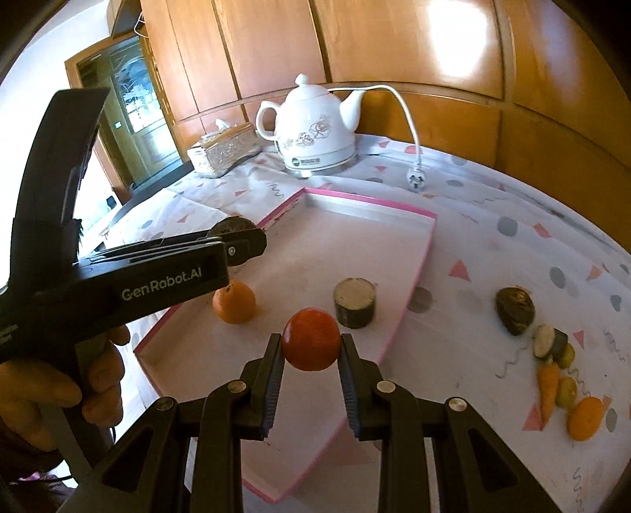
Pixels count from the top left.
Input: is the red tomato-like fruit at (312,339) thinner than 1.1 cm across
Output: no
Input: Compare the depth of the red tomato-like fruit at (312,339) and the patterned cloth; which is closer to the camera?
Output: the red tomato-like fruit
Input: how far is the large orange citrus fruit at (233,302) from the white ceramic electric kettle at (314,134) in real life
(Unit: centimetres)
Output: 31.5 cm
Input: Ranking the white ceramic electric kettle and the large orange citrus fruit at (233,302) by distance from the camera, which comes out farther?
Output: the white ceramic electric kettle
